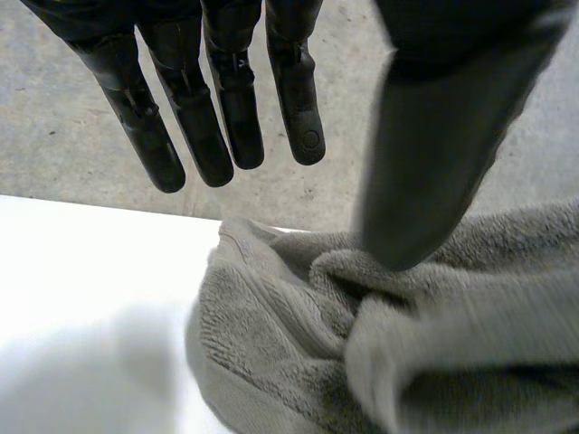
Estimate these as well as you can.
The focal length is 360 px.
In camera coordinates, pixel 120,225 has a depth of 49 cm.
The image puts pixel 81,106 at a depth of 52 cm.
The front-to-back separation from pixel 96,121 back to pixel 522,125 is 30 cm.
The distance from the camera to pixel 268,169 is 64 cm.
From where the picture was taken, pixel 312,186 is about 68 cm away.
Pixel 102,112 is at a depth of 53 cm.
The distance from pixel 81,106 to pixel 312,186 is 40 cm.
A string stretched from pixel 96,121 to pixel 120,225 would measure 17 cm.
